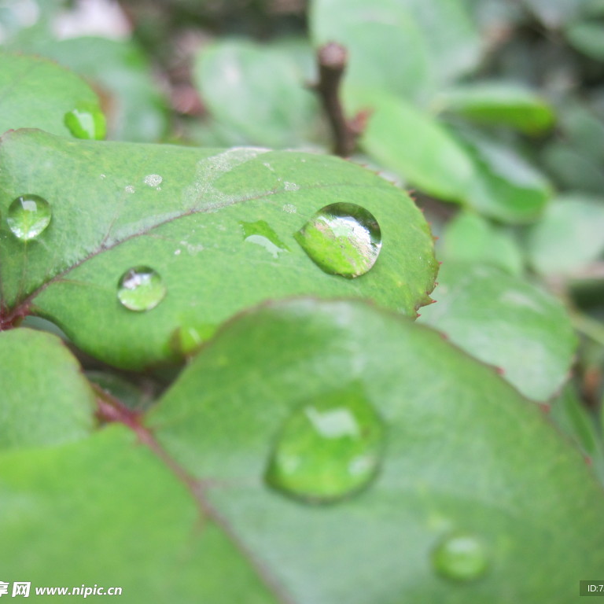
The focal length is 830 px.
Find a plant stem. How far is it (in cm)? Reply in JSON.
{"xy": [333, 101], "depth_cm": 10.0}
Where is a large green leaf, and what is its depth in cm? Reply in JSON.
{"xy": [188, 237], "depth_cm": 6.0}
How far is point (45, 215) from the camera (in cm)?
6.2
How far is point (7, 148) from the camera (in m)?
0.061
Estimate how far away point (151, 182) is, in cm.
6.2
